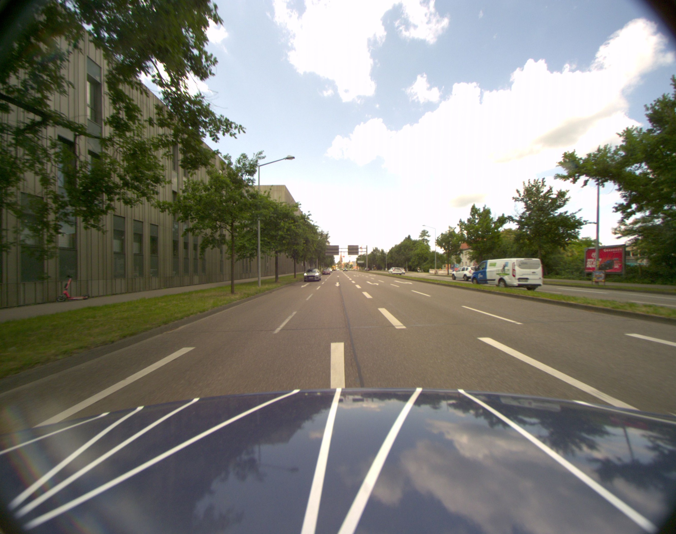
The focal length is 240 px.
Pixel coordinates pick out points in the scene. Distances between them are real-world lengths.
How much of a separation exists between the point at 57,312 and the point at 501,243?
41919 millimetres

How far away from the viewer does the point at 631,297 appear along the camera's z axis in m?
12.2

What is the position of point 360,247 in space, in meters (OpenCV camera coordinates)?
(6.12, -6.43, 70.35)

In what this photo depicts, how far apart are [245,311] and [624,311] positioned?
12.2 metres

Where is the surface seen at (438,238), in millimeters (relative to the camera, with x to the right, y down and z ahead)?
(18189, -5669, 43666)

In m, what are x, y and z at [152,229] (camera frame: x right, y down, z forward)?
(-12.90, -2.74, 16.35)

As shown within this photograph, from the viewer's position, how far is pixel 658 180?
14.3m

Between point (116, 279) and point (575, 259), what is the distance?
44679 mm

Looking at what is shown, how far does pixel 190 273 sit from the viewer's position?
20493 millimetres

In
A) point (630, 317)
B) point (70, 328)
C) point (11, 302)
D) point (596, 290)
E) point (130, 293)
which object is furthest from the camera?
point (596, 290)

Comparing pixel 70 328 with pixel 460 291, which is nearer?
pixel 70 328

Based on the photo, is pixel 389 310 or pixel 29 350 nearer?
pixel 29 350

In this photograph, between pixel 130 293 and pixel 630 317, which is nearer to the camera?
pixel 630 317

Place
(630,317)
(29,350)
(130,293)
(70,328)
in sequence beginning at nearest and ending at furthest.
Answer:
1. (29,350)
2. (630,317)
3. (70,328)
4. (130,293)

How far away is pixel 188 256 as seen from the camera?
20265 mm

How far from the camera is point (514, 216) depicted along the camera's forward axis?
970 inches

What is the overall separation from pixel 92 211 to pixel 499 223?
36.0m

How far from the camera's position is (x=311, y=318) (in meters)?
8.00

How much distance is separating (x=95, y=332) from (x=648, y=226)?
34.2 metres

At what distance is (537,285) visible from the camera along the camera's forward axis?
1275 cm

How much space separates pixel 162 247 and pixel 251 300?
10.2m

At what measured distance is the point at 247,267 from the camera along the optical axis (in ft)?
108

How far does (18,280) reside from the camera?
31.1 feet
